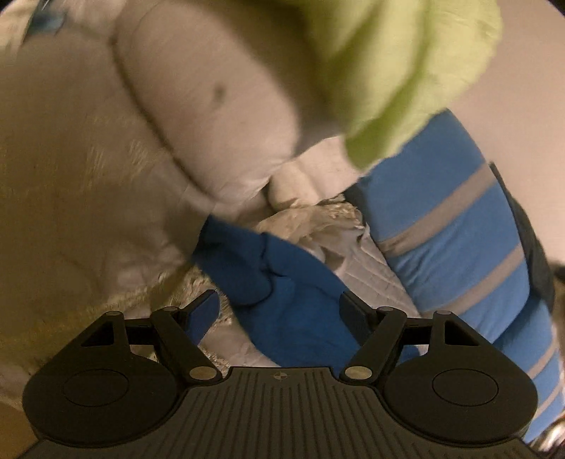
Tell me the distance from the viewpoint to the green sheet at [406, 71].
13.2 cm
Tell me the distance from the viewpoint to pixel [313, 355].
23.7 cm
Tell me the distance from the viewpoint to pixel [280, 202].
33.9 cm
Tell me the distance from the viewpoint to pixel [272, 393].
5.4 cm
Tell me the distance from the viewpoint to pixel [427, 258].
46.4 cm
Tell me the distance from the viewpoint to pixel [59, 288].
13.3 cm
